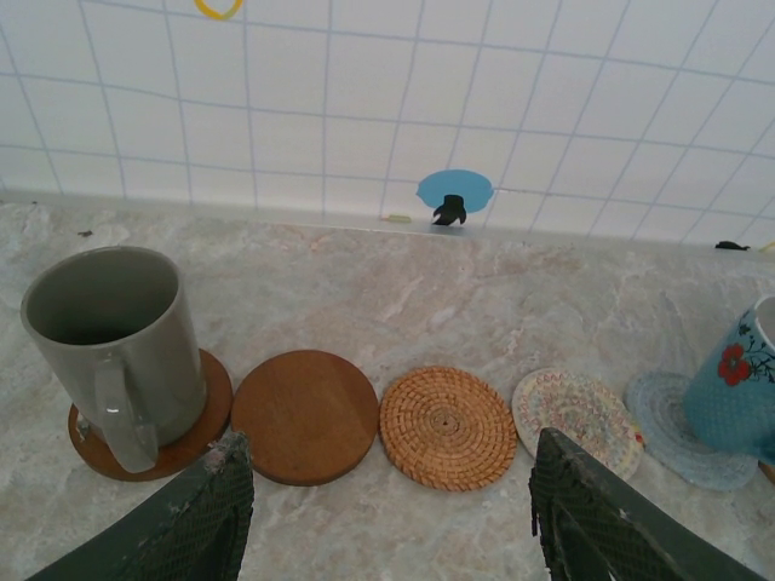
### Explaining to a person looking back at the camera: is the cup on their right or left relative to the upright grey mug?
left

### If the left and right halves of the photo were swapped, would the part of the patterned coaster near <575, 418> end up in the right half?
no

### Pulling the patterned coaster near <575, 418> to centre it in the picture: is the leading edge its right or left side?
left

